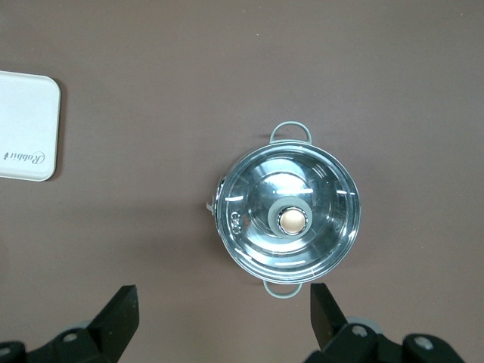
- How far do the arm's fingertips sit from the pot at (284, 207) (mm)? Roughly is fine.
- 306 millimetres
